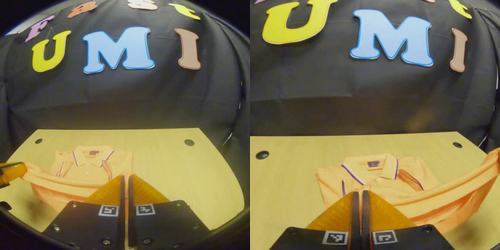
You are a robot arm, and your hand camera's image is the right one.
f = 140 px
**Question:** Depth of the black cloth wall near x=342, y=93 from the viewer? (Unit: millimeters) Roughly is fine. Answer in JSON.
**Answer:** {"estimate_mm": 531}

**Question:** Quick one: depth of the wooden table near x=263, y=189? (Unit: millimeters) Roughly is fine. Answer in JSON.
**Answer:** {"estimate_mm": 251}

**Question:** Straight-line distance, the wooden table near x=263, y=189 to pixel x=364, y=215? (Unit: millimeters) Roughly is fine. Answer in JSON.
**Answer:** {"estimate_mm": 365}

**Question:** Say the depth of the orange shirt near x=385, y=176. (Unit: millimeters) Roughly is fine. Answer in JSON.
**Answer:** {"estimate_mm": 380}

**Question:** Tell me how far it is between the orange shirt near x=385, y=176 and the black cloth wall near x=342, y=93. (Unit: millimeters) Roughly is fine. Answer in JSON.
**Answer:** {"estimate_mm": 383}

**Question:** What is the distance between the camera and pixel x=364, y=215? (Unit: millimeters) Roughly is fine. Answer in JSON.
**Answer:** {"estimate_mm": 81}

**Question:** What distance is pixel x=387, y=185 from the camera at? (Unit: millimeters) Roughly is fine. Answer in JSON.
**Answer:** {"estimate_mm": 352}

